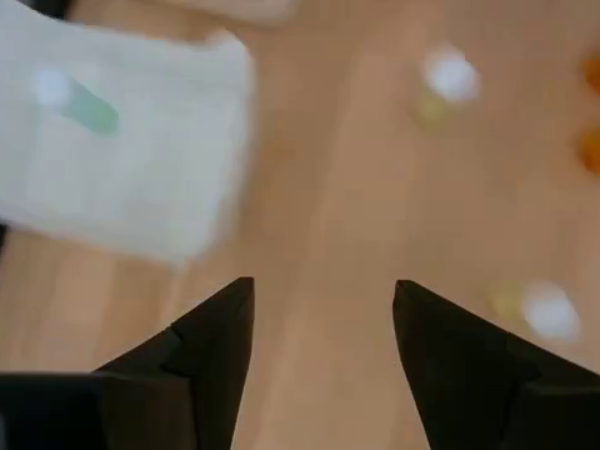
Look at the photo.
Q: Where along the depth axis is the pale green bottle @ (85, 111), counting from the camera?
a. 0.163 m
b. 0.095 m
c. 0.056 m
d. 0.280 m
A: d.
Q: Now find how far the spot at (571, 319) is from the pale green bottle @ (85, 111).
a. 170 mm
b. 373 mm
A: b.
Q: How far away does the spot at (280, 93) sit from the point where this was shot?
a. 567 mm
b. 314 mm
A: b.
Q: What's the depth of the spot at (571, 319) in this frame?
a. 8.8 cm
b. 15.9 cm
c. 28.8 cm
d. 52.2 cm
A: c.
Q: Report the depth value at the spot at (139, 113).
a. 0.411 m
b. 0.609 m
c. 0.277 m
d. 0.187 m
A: c.
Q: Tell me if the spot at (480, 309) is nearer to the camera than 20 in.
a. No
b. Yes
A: b.
